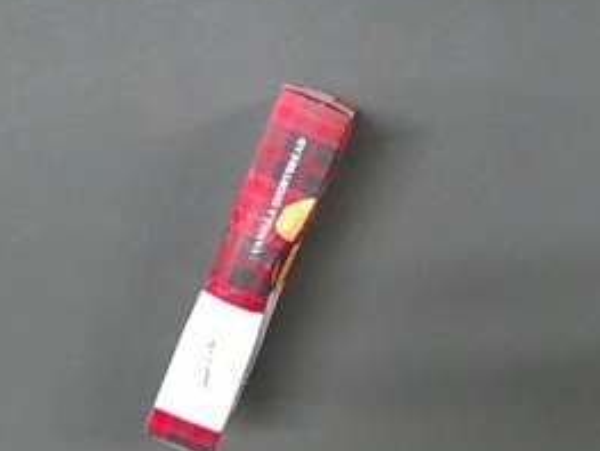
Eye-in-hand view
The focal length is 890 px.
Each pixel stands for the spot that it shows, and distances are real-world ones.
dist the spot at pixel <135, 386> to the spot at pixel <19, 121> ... 18.6 centimeters
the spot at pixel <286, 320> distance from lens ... 57.6 centimeters
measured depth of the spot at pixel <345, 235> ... 55.7 centimeters
